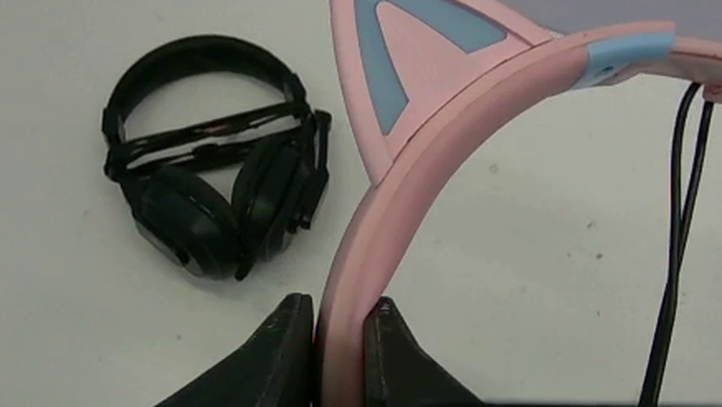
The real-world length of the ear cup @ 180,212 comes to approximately 8.0 cm.
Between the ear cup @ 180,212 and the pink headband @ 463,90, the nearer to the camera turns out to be the pink headband.
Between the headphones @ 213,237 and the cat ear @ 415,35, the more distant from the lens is the headphones.
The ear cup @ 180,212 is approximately 5.4 cm in width.
